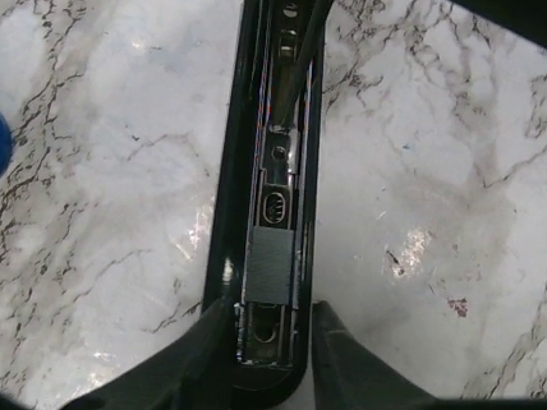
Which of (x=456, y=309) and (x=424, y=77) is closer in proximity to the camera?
(x=456, y=309)

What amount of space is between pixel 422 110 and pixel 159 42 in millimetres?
105

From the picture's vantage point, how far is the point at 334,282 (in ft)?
0.58

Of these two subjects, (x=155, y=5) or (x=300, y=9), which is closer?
(x=300, y=9)

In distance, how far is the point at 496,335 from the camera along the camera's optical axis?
0.594ft

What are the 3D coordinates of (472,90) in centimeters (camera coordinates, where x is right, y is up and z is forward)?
(8.3, 4.8, 20.9)

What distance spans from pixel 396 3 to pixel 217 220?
12.1 centimetres

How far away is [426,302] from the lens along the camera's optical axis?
7.11 inches

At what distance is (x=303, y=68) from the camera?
15.9 centimetres

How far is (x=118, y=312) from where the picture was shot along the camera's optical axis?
16.4cm

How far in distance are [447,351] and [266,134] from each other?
0.333 ft

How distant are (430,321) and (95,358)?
0.383ft

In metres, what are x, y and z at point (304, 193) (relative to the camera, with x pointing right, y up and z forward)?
(0.010, 0.004, 0.167)

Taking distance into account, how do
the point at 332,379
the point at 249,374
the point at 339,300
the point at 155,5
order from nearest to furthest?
the point at 332,379, the point at 249,374, the point at 339,300, the point at 155,5

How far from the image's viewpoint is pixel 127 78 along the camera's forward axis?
0.612ft

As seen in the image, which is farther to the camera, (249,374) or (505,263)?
(505,263)

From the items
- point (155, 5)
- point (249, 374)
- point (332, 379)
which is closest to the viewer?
point (332, 379)

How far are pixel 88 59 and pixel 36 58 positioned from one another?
0.02 meters

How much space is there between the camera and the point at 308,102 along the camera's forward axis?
0.565 feet

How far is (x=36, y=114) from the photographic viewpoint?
0.18 m

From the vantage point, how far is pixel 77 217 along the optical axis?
17.0 cm

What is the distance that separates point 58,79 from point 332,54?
0.10 meters

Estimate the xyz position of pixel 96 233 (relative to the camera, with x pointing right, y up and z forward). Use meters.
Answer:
(-0.059, -0.010, 0.170)
